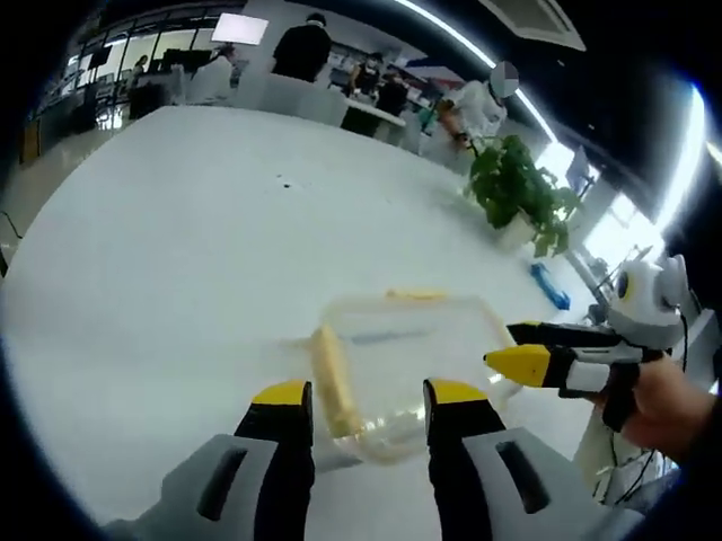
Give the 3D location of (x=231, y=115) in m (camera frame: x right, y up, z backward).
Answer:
(-0.443, 0.500, -0.560)

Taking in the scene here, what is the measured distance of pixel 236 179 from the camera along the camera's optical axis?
0.322 metres

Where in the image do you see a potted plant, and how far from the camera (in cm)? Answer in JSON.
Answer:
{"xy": [517, 192], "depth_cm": 49.0}

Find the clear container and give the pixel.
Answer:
(406, 361)

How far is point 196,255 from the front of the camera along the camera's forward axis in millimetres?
203

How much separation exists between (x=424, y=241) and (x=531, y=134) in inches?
237.60

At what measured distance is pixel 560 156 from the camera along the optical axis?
376.5 cm

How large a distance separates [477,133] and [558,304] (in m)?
1.088

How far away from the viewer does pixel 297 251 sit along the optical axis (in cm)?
27.1

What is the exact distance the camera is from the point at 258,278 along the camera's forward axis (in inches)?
8.73

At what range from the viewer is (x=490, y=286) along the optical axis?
1.360 ft

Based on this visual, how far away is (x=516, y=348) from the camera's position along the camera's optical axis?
136 mm

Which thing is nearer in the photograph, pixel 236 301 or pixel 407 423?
pixel 407 423

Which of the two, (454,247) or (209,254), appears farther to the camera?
(454,247)

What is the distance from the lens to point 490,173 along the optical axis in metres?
0.546

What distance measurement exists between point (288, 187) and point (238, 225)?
0.447 ft

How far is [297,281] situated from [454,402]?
0.650 feet

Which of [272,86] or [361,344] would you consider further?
[272,86]

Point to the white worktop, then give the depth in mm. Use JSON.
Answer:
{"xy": [169, 248], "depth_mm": 191}

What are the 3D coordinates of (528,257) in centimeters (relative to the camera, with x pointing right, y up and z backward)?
(56.4, 4.3, -70.8)
